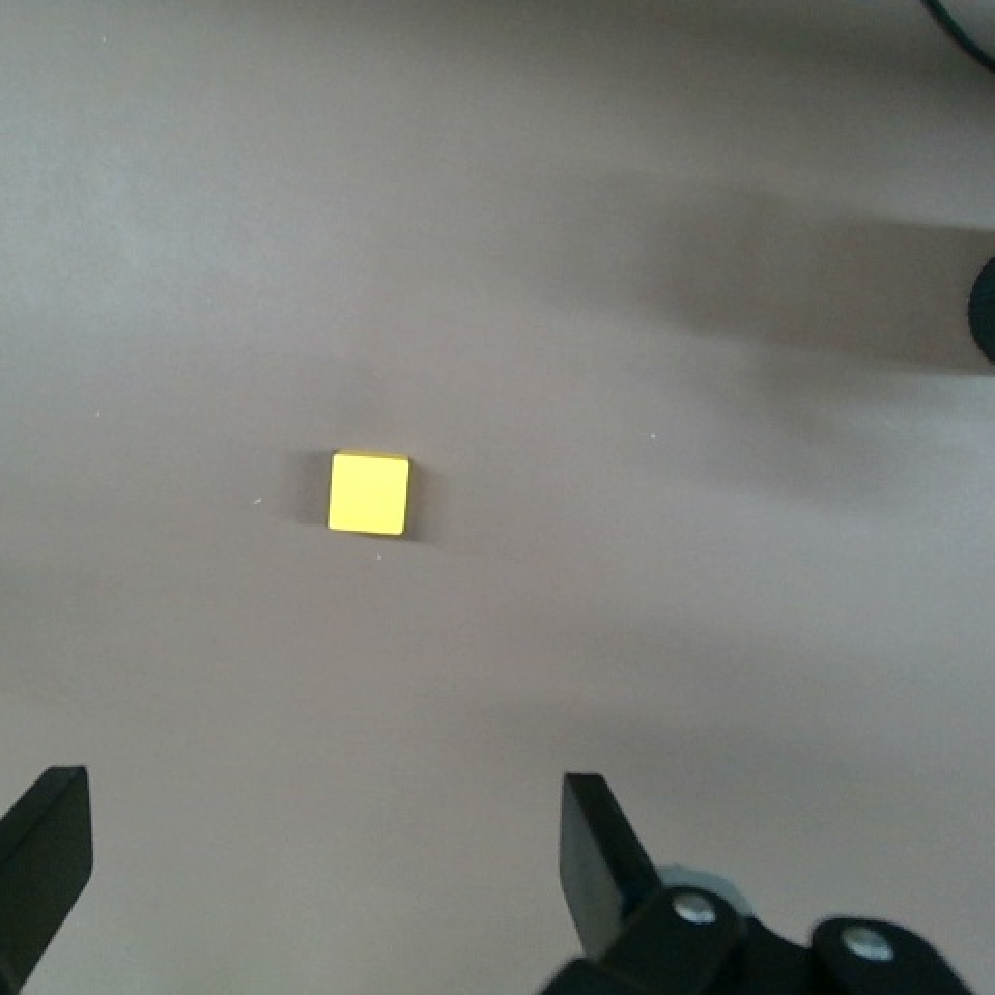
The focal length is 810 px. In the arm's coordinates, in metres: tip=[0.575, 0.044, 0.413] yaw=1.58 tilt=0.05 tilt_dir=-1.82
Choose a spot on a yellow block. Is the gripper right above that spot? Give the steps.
Yellow block: pixel (370, 481)
Spot straight below the gripper: (391, 532)
Error right in the picture ≈ -0.015 m
Error up in the picture ≈ 0.033 m
Picture right, in the arm's axes = (cos(yaw), sin(yaw)) = (cos(1.58), sin(1.58)) = (-0.009, 1.000)
Picture up, in the arm's axes = (-sin(yaw), cos(yaw)) = (-1.000, -0.009)
Move = error right × picture right + error up × picture up = -0.015 × (-0.009, 1.000) + 0.033 × (-1.000, -0.009) = (-0.033, -0.015) m
Goal = tip + move = (0.575, 0.044) + (-0.033, -0.015) = (0.542, 0.029) m
Length of the move = √((-0.033)² + (-0.015)²) = 0.036 m
Lined up (within 0.02 m)? 0.036 ≥ 0.02, so no
